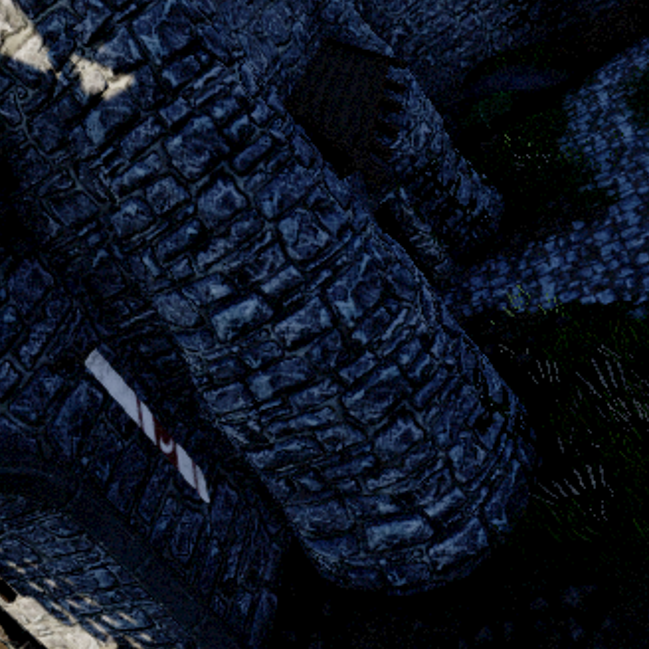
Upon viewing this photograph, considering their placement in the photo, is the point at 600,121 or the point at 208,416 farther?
the point at 600,121

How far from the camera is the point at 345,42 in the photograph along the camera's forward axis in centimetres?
1442

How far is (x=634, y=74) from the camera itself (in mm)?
18684

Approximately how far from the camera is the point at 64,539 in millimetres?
9207

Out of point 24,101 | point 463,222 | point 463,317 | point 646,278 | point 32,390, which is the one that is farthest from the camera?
point 463,222

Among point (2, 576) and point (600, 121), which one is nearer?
point (2, 576)

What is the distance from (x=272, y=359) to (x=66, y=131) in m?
4.16

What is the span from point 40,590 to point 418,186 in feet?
37.9

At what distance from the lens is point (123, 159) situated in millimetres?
7801

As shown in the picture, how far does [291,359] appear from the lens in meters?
8.68

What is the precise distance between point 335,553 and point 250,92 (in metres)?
7.25

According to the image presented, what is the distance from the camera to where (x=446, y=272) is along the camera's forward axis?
1593 cm

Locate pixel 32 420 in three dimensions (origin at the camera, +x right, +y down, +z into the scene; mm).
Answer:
(-3845, 1243, 8142)

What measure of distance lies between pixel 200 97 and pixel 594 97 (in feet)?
52.1

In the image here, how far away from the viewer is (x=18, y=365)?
817cm

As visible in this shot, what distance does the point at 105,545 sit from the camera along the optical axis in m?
8.64

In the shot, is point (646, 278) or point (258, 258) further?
point (646, 278)

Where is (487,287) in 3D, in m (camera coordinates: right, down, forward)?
(3.64, -0.94, 15.12)

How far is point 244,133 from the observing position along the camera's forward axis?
7.83 meters

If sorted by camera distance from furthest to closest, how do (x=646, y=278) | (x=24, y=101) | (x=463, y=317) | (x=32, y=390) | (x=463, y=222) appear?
(x=463, y=222) > (x=463, y=317) > (x=646, y=278) > (x=32, y=390) > (x=24, y=101)

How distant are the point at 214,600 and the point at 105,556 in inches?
75.3

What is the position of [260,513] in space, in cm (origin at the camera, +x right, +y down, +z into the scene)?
(-122, 330, 1189)

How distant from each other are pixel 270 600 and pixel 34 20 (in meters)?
9.73
